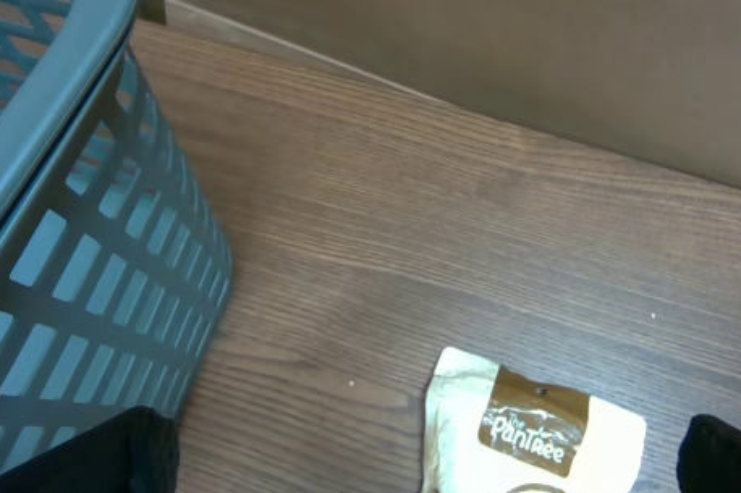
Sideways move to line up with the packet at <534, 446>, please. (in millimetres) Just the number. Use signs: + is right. +78
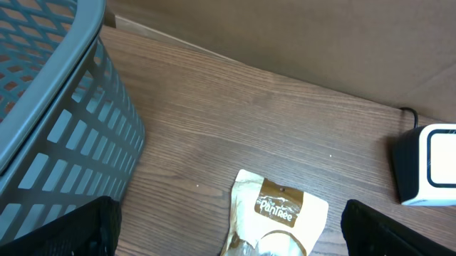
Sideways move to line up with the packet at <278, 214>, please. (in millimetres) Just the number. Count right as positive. +77
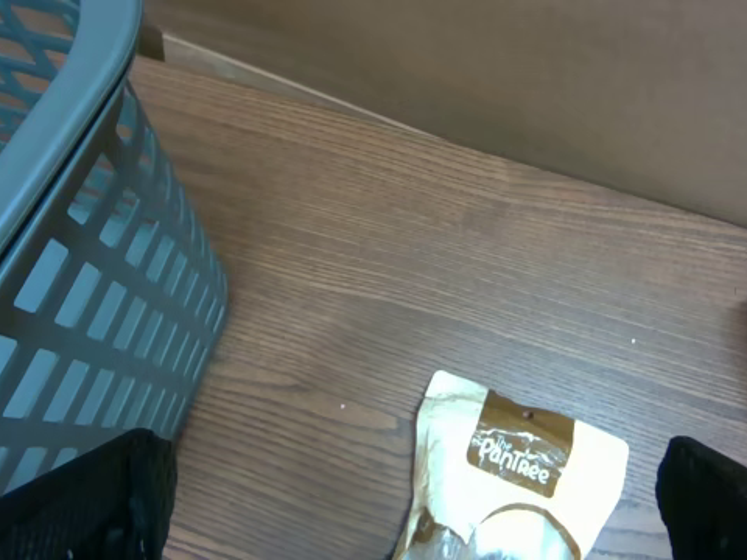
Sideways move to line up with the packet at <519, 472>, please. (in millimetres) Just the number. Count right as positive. +77
